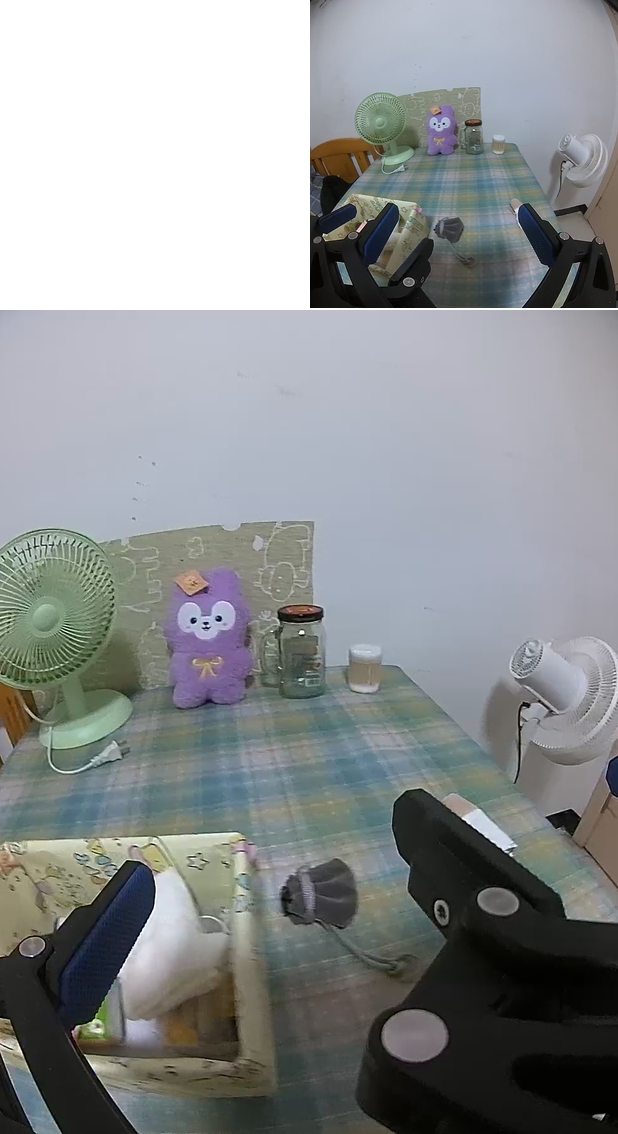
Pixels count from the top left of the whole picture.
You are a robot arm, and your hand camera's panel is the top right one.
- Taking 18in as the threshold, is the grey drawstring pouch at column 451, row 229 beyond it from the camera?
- No.
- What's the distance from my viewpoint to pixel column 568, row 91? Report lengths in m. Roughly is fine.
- 0.58m.
